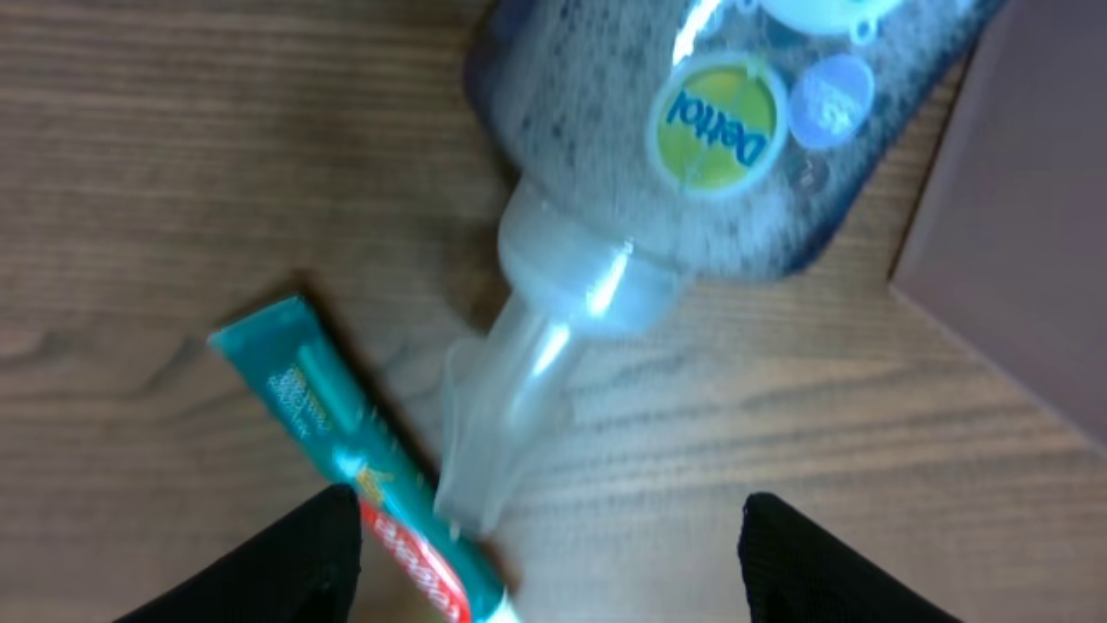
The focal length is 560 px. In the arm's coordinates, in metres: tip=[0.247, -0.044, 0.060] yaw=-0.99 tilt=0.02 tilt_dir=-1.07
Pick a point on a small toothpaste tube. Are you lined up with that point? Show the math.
Small toothpaste tube: at (274, 345)
Where the gripper would land: (548, 320)
Gap right in the picture ≈ -0.074 m
Gap up in the picture ≈ -0.003 m
Picture right, in the arm's axes = (cos(yaw), sin(yaw)) = (cos(-0.99), sin(-0.99)) = (0.549, -0.836)
Picture up, in the arm's axes = (-sin(yaw), cos(yaw)) = (0.836, 0.549)
Move = gap right × picture right + gap up × picture up = -0.074 × (0.549, -0.836) + (-0.003) × (0.836, 0.549) = (-0.043, 0.060) m
Goal = tip + move = (0.247, -0.044) + (-0.043, 0.060) = (0.204, 0.016) m
Distance to move = √((-0.043)² + 0.060²) = 0.074 m
Lined up (within 0.02 m)? 0.074 ≥ 0.02, so no
